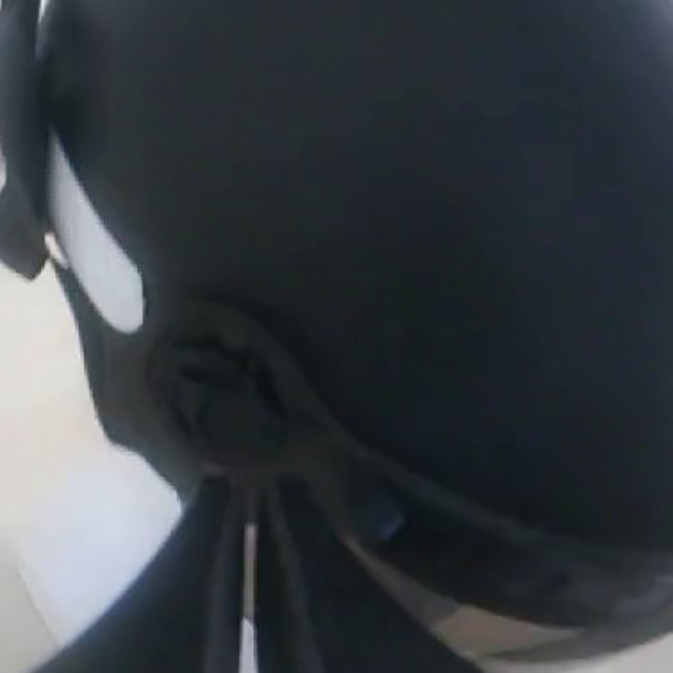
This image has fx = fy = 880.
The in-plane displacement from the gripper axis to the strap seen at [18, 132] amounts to 5.8 centimetres left and 4.6 centimetres up.
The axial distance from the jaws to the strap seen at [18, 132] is 11.3 centimetres.
